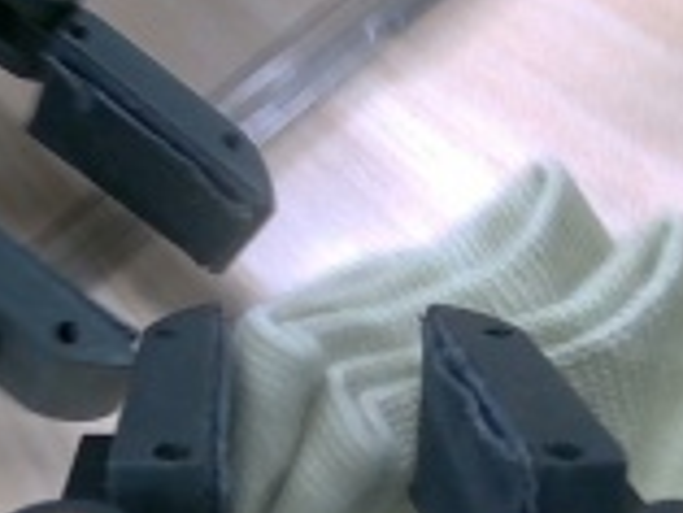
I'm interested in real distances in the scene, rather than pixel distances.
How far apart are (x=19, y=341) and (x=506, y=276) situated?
0.062m

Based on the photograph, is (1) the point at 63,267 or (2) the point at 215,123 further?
(1) the point at 63,267

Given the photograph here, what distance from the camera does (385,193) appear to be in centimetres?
17.3

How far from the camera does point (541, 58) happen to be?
181 millimetres

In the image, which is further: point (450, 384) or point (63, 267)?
point (63, 267)

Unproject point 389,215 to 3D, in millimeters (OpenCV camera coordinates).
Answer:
(8, -7, 170)

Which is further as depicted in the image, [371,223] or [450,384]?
[371,223]

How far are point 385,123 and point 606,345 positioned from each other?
85 mm

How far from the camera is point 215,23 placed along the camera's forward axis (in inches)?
8.32

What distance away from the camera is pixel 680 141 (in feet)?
0.531

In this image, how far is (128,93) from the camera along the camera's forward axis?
13.5 cm

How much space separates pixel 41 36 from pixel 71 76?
0.040ft

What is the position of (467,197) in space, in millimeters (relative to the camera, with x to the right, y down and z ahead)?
(21, -10, 167)

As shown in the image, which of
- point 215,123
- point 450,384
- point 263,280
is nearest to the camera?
point 450,384

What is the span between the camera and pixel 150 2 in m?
0.223

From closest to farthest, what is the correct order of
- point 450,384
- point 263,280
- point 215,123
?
point 450,384
point 215,123
point 263,280

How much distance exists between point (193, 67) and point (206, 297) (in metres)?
0.060

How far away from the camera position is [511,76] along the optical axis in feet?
0.590

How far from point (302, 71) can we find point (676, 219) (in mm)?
90

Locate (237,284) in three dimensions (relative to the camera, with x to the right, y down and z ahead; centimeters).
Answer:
(-1.9, 0.5, 17.1)

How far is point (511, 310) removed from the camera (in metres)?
0.122

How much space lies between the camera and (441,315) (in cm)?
10.0

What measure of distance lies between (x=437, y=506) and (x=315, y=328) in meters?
0.035
